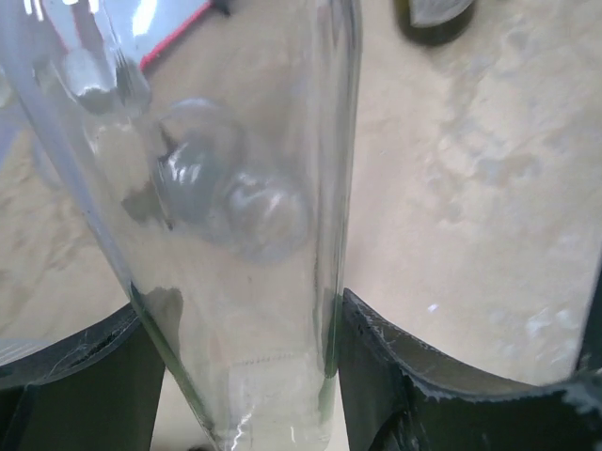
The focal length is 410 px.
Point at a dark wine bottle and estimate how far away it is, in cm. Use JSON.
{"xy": [433, 21], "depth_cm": 34.2}
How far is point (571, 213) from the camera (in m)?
0.30
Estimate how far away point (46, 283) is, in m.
0.48
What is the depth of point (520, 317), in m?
0.29
